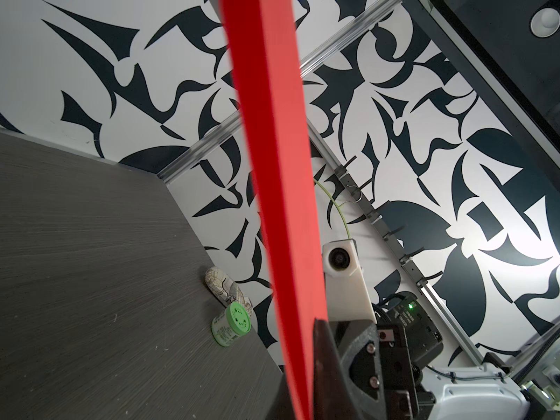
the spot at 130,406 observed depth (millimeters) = 314
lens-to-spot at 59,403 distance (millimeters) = 266
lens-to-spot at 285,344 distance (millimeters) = 69
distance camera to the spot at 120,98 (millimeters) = 512
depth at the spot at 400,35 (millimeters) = 712
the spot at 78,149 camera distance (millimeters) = 546
